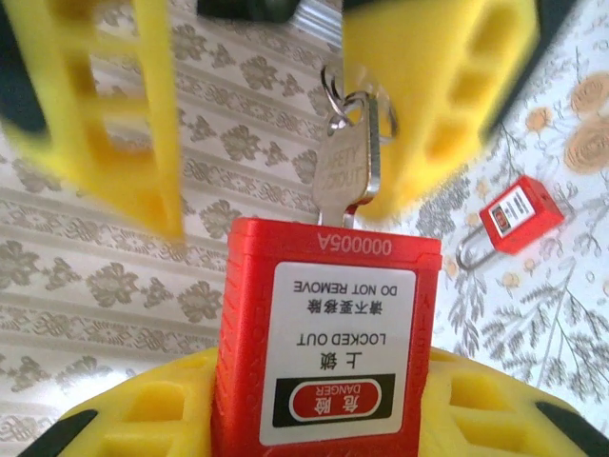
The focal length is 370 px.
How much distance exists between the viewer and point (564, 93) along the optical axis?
0.901ft

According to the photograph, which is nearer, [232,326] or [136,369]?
[232,326]

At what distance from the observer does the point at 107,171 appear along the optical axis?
6.9 centimetres

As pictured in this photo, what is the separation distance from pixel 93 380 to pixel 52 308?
121mm

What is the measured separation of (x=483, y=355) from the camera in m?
0.280

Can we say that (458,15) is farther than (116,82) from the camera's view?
No

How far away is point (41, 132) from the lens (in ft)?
0.194

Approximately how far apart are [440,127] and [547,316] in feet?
0.726

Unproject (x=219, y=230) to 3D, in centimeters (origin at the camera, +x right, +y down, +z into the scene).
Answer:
(-15.0, 0.3, 63.1)

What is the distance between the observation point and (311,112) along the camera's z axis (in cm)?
71.8

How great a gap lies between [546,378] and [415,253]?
0.232 meters

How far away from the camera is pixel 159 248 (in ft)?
1.944

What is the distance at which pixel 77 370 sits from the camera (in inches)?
21.07

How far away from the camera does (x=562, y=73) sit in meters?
0.281

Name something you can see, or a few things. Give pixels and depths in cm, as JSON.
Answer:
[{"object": "red padlock", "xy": [328, 333], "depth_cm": 6.2}, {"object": "silver key", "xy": [344, 171], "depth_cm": 8.4}]

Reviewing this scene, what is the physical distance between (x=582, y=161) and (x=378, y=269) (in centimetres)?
25.9

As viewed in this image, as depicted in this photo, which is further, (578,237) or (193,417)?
(578,237)

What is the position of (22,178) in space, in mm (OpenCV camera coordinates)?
(-413, -73, 530)
